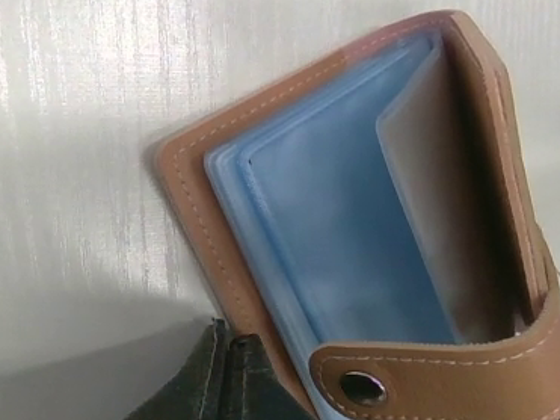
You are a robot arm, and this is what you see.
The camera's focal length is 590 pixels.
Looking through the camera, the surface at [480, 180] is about 142 millimeters away.
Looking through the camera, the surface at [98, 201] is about 128 millimeters away.
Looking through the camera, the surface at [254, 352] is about 121 millimeters away.
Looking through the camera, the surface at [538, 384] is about 100 millimeters away.
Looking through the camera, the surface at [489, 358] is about 100 millimeters away.
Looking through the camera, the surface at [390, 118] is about 148 millimeters away.
